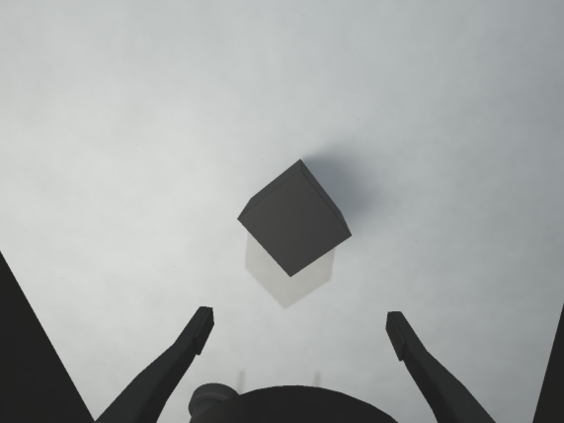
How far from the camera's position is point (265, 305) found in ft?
1.324

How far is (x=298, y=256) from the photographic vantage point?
282 millimetres

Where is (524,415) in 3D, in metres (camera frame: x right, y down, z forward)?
(0.439, 0.369, 0.443)

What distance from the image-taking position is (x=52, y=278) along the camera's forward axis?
412mm

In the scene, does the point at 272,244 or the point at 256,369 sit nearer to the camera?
the point at 272,244

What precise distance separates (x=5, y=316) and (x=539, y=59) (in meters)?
2.079

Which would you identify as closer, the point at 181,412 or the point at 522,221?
the point at 522,221

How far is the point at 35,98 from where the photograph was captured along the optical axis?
33.1 cm

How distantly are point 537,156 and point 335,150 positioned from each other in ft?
0.815

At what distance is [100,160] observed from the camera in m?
0.349

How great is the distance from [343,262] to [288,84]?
9.50 inches

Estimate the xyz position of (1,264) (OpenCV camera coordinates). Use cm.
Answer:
(-127.0, 24.3, 125.9)

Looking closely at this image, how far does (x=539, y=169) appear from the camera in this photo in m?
0.313

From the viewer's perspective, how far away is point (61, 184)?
1.191 ft

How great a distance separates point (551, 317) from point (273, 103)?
0.516 m

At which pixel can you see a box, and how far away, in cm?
(294,219), 27.0 cm

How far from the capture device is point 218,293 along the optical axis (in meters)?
0.401

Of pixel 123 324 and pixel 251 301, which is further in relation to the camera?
pixel 123 324
